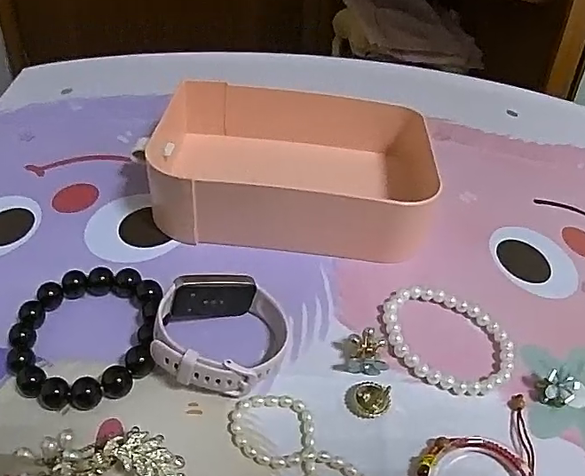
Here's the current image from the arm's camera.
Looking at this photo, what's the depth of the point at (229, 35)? 1.505 meters.
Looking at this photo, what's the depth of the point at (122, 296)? 0.293 meters.
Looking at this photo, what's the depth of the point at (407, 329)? 0.292 meters.
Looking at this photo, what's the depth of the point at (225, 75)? 0.516 meters.
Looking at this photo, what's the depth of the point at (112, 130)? 0.430 meters.
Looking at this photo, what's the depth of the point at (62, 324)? 0.275 meters.
